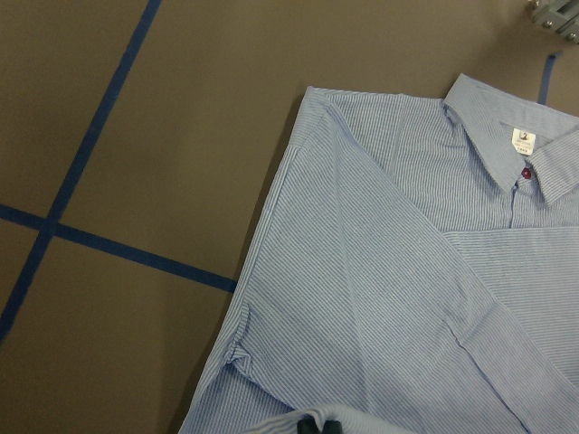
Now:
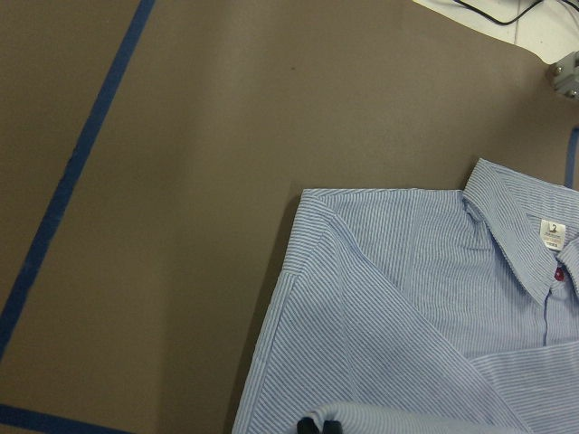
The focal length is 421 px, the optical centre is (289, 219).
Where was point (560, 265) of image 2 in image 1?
[528, 166]
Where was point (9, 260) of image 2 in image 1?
[77, 118]
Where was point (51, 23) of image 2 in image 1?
out of view
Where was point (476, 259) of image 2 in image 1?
[452, 155]
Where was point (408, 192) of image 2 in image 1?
[396, 96]
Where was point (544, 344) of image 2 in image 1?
[509, 227]
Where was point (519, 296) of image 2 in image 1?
[490, 187]
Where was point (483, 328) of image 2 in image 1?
[455, 209]
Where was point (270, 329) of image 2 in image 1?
[277, 187]
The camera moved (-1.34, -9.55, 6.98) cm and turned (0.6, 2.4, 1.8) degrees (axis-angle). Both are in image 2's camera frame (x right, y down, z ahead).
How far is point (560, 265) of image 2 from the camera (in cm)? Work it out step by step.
In image 1: (528, 166)
Lens distortion: small
Corrected for the turn = (528, 166) rotated by (-0.6, -2.4, -1.8) degrees = (503, 165)
Parallax in y = 165 - 265 = -100 px
Pixels from centre = 165 - 219 = -54 px
Depth = (focal length * move down - pixels from centre * move ahead) / parallax = (421 * (-9.55) - (-54) * 6.98) / (-100) = (-4020.55 - (-376.92)) / (-100) = -3643.63 / (-100) = 36.4 cm
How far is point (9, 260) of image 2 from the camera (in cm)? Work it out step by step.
In image 1: (77, 118)
Lens distortion: small
Corrected for the turn = (77, 118) rotated by (-0.6, -2.4, -1.8) degrees = (52, 128)
Parallax in y = 128 - 260 = -132 px
Pixels from centre = 128 - 219 = -91 px
Depth = (focal length * move down - pixels from centre * move ahead) / parallax = (421 * (-9.55) - (-91) * 6.98) / (-132) = (-4020.55 - (-635.18)) / (-132) = -3385.37 / (-132) = 25.6 cm
